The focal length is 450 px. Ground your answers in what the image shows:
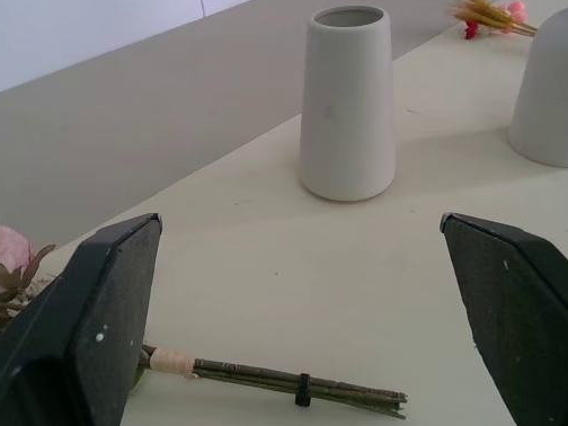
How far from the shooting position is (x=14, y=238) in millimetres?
246

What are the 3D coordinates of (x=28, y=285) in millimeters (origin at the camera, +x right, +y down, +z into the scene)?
(-148, 42, 248)

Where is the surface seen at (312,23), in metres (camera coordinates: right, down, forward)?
(0.019, -0.127, 0.292)

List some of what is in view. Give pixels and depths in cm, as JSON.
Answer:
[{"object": "stems", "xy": [281, 382], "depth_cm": 23.4}]

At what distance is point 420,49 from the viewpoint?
0.59m

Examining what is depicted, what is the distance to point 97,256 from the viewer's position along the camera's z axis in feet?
0.24

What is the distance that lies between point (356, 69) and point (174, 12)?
22.47 inches

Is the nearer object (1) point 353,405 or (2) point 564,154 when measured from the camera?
(1) point 353,405

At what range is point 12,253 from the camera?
0.792ft

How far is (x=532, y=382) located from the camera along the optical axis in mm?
75

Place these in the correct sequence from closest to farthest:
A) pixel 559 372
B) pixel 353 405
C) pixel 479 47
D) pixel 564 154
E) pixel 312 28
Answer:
1. pixel 559 372
2. pixel 353 405
3. pixel 312 28
4. pixel 564 154
5. pixel 479 47

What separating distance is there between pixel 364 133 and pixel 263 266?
0.395 feet

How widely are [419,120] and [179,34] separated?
1.537ft

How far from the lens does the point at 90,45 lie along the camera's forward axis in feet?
2.19

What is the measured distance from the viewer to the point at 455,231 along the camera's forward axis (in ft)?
0.33

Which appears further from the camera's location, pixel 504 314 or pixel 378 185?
pixel 378 185

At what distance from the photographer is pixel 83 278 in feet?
0.22

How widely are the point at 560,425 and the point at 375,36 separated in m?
0.26
